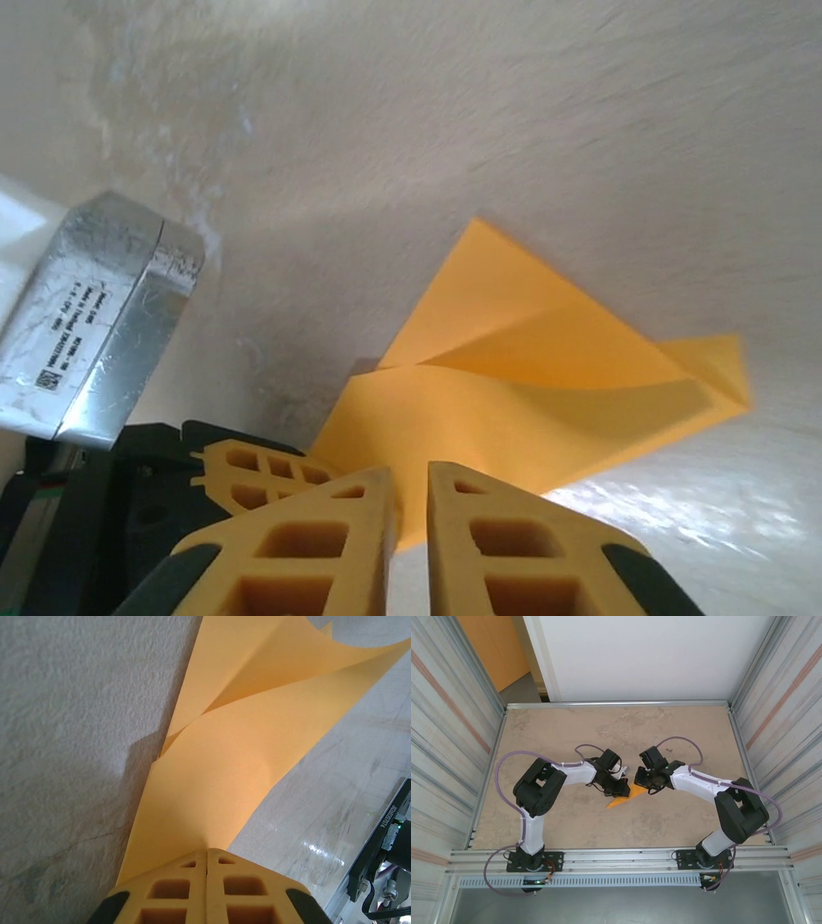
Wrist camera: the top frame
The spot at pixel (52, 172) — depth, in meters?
about 0.21 meters
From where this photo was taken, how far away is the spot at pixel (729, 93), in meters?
about 0.11 meters
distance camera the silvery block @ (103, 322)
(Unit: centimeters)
about 9 centimeters
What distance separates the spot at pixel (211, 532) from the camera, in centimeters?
about 7 centimeters
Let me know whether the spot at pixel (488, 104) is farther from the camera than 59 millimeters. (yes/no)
yes
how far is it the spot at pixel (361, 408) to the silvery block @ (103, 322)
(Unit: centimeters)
about 9 centimeters
